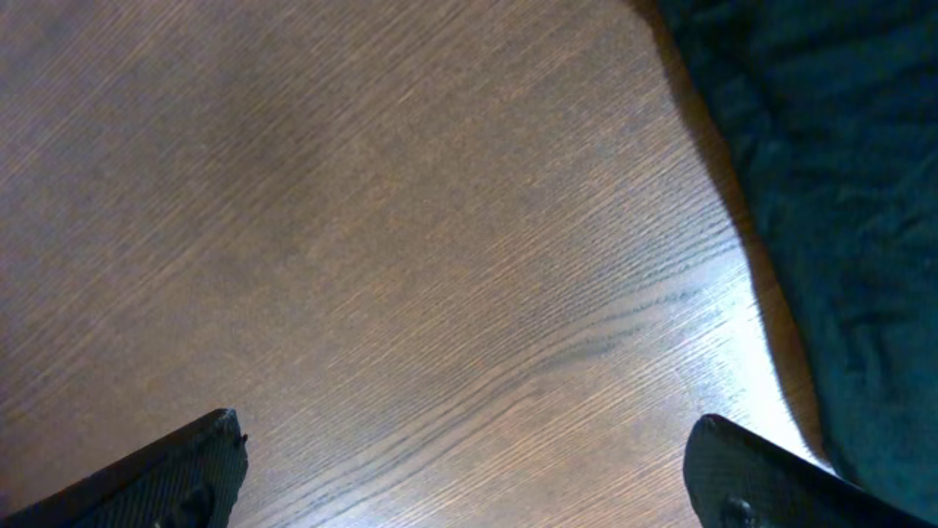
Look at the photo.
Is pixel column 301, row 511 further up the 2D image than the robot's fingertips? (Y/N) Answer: N.
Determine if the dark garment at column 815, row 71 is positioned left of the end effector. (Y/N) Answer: N.
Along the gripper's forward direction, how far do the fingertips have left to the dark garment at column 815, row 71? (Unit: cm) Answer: 14.5
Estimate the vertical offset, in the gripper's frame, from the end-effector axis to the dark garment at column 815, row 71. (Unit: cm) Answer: up: 6.2
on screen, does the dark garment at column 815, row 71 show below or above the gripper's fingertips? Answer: Above.
